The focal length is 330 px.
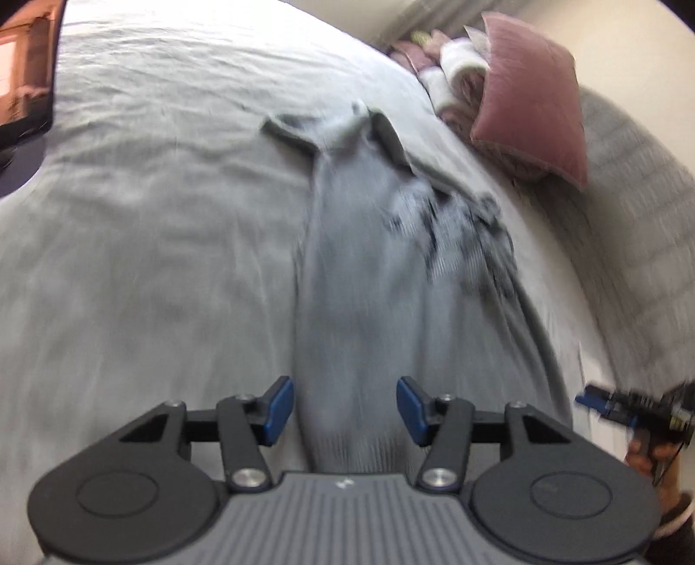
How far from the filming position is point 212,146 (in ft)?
0.711

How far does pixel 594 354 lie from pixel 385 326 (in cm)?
66.2

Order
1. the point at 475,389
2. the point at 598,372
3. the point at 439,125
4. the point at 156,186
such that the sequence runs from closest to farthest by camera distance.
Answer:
the point at 156,186
the point at 475,389
the point at 598,372
the point at 439,125

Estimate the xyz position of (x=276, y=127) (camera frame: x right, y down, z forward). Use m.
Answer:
(-0.065, -0.172, 0.274)

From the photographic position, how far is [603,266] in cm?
75.3

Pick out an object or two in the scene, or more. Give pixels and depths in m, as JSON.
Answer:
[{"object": "bed", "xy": [143, 226], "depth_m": 0.154}]

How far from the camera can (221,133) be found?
23.2 centimetres

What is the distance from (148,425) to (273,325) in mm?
104

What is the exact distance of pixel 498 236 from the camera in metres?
0.470

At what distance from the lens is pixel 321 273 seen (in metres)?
0.219

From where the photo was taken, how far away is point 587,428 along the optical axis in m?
0.396

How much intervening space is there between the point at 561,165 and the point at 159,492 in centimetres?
104.6

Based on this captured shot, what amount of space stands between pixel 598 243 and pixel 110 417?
3.783 feet

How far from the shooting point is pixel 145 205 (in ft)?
0.526

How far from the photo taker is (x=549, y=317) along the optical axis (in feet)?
1.611

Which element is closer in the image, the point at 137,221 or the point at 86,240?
the point at 86,240

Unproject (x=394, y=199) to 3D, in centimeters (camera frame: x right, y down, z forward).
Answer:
(5.5, -11.8, 34.4)

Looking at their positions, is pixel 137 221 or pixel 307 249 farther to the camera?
pixel 307 249
